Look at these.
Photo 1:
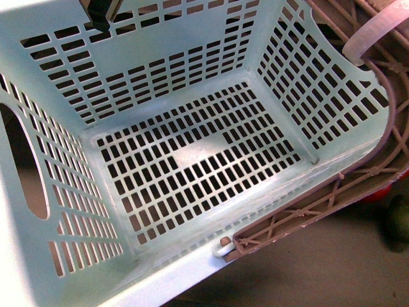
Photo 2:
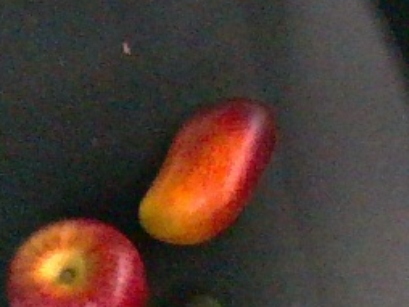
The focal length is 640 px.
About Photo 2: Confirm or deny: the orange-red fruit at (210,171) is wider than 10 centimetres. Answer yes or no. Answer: no
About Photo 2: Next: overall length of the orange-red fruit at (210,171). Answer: Roughly 11.1 centimetres at its longest.
